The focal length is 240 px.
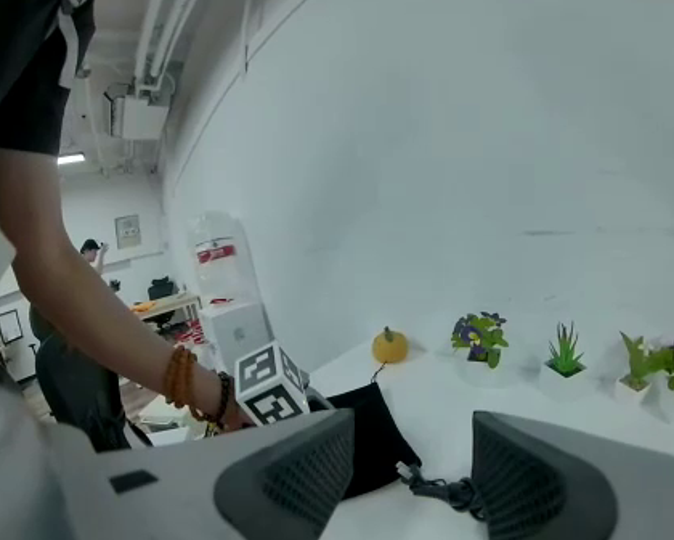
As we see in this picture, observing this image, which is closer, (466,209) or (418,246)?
(466,209)

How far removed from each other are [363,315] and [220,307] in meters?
0.853

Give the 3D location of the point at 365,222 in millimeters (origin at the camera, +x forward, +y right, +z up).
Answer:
(698, 77, 138)

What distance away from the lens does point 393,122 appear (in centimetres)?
57.4

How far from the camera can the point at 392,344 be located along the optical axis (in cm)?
58.4

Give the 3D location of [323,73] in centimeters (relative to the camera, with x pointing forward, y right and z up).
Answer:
(75.2, -8.7, 68.2)

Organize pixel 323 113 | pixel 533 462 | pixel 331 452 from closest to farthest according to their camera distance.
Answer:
pixel 533 462, pixel 331 452, pixel 323 113

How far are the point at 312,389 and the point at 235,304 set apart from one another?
3.401 feet

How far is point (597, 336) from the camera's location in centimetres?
27.7

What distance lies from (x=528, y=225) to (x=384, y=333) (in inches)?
16.95

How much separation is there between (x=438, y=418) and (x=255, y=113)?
1438 mm

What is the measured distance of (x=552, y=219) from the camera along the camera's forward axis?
1.091 ft

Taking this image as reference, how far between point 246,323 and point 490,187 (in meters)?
1.264

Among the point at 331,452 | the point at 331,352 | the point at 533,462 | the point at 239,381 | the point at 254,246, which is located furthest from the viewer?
the point at 254,246

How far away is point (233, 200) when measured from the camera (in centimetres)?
146.5

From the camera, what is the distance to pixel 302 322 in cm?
107.0

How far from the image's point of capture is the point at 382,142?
2.000 feet

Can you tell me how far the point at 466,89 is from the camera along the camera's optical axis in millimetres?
419

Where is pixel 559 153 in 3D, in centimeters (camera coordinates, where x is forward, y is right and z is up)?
(30.4, 39.0, 23.4)

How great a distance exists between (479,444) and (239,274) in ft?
4.573

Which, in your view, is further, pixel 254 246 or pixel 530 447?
pixel 254 246

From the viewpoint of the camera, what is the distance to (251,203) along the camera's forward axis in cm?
126.8

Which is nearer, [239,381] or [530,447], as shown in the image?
[530,447]
